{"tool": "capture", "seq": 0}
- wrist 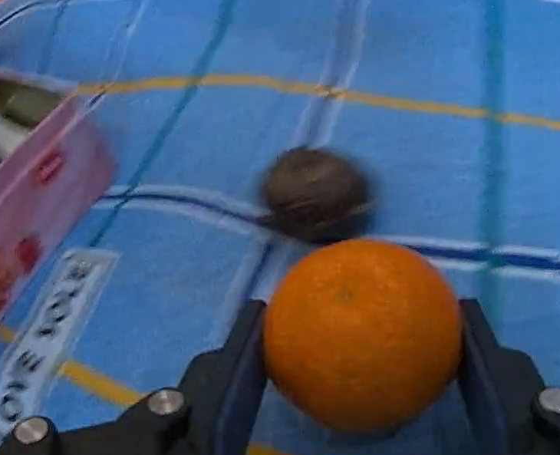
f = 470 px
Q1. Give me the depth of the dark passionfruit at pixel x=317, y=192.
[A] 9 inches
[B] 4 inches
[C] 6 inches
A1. [C]

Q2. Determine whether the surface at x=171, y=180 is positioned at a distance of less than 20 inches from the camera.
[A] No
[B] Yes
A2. [B]

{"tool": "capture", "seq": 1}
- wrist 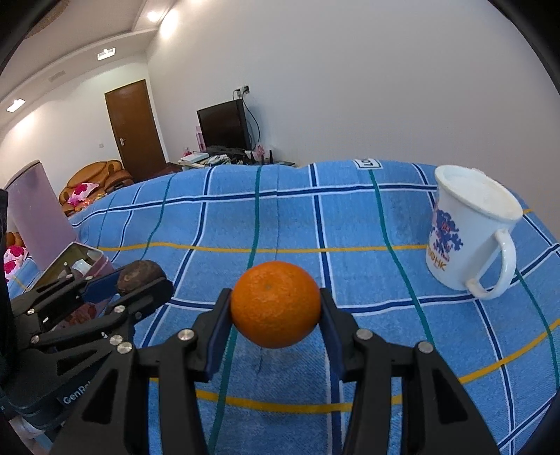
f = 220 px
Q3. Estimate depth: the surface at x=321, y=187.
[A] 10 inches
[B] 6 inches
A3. [A]

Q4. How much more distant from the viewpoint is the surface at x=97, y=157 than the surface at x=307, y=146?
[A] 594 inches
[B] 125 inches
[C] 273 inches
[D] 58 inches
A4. [D]

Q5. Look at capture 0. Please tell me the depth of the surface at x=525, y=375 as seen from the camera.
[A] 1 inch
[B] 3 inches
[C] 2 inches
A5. [B]

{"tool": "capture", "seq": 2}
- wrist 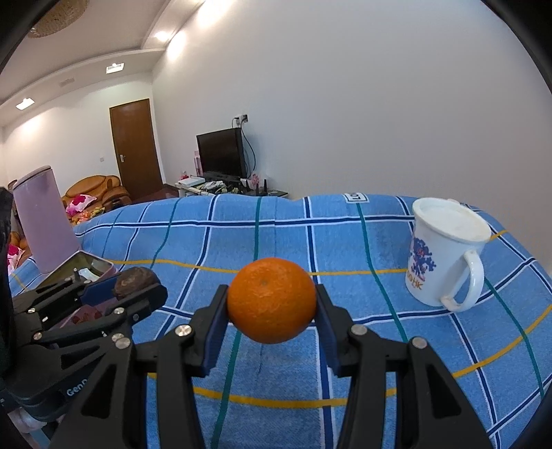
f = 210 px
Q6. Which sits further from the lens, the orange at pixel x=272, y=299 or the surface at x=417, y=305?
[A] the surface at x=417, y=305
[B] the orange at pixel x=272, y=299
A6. [A]

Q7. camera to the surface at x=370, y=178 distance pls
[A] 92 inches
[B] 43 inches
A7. [B]

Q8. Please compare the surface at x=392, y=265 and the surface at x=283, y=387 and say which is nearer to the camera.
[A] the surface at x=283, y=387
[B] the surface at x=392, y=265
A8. [A]

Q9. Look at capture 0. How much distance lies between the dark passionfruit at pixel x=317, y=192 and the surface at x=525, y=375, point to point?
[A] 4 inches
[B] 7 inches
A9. [A]

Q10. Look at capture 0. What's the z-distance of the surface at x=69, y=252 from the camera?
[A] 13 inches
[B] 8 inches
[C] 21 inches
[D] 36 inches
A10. [B]

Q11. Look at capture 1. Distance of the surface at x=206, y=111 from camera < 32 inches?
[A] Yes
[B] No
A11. [B]

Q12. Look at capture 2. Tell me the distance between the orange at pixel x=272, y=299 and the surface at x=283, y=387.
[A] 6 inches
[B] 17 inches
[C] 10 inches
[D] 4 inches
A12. [D]

